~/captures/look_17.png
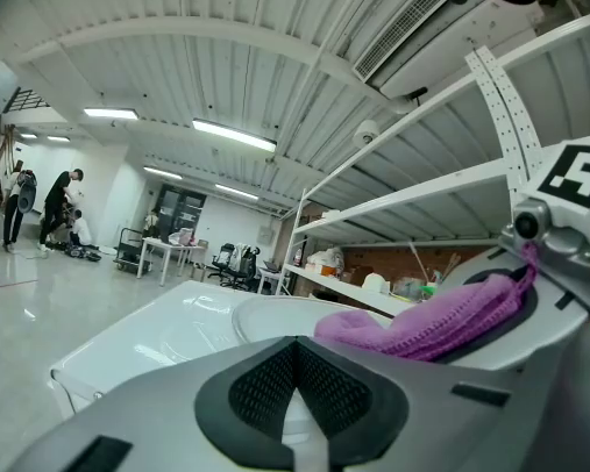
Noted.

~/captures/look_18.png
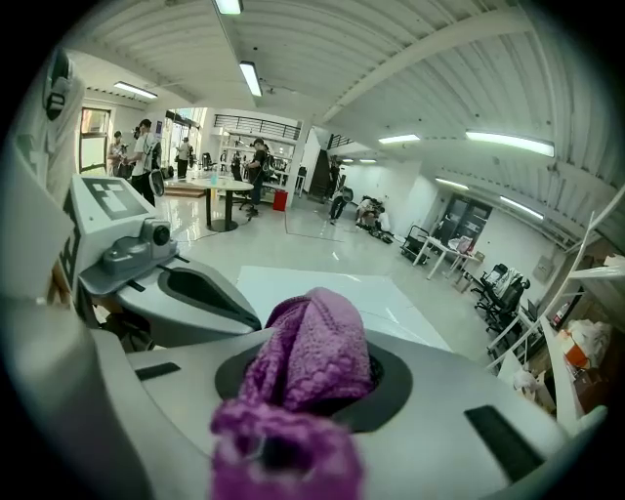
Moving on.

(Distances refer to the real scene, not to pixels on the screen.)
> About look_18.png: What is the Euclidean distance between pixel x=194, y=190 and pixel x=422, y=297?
6.05 m
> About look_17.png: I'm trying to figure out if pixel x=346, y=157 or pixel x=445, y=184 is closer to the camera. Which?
pixel x=445, y=184
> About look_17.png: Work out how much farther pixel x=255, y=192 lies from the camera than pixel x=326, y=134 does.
2.55 m
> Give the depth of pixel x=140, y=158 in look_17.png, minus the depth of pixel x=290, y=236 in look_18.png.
1.12 m
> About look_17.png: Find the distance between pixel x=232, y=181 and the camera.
4.76 m
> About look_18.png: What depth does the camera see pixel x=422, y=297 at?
2.14 m
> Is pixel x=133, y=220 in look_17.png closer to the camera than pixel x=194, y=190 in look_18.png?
no
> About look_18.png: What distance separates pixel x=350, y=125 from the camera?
3.28 m
